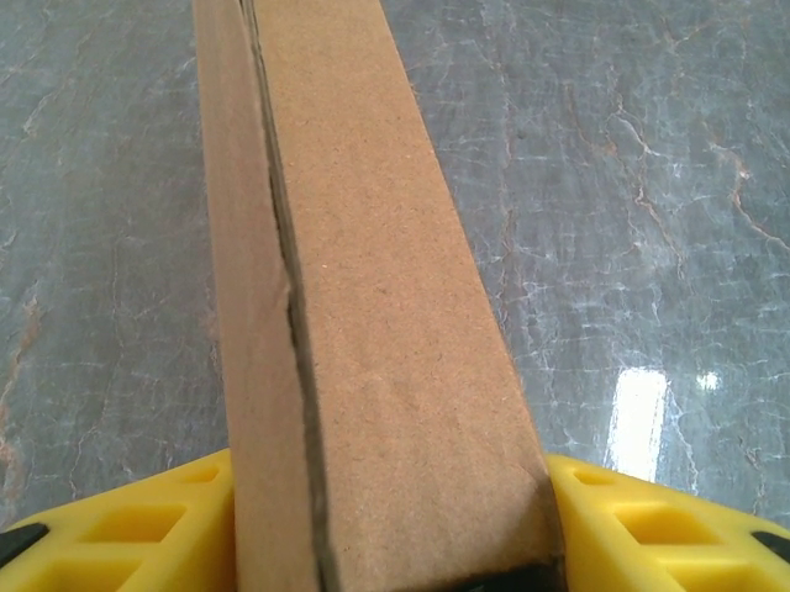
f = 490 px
Lining the jaws up with the box at (x=369, y=308) requires a translation of 4 mm to the left and 35 mm up.
The distance between the camera and the box at (x=369, y=308) comes out to 81 mm.
